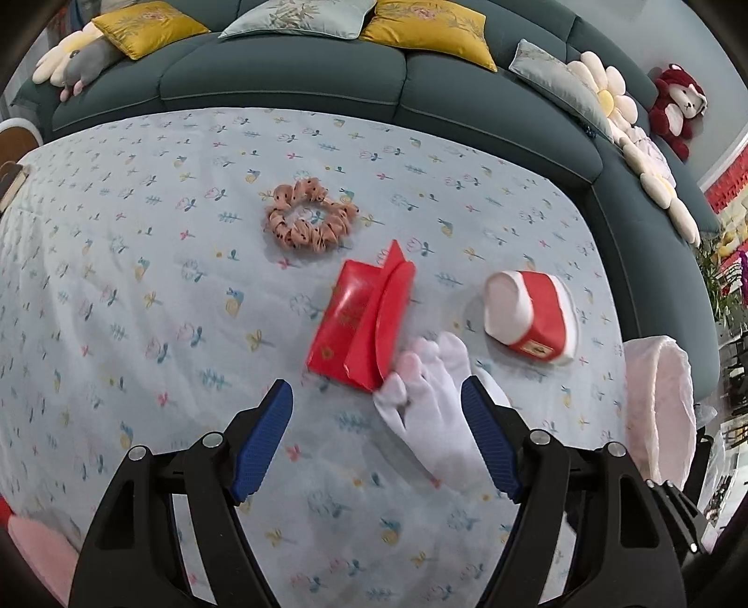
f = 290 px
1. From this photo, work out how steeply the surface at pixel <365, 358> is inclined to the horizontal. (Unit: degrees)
about 35°
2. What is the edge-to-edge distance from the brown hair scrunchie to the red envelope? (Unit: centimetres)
about 2.5 cm
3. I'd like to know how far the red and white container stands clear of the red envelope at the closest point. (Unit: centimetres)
about 6.3 cm
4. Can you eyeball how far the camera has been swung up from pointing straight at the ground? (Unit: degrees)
about 27°
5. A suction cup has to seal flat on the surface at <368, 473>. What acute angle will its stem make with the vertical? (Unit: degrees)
about 0°
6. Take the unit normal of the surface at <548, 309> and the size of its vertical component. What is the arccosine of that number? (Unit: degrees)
about 9°
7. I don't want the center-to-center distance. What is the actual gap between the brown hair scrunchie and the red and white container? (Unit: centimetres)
about 11.4 cm
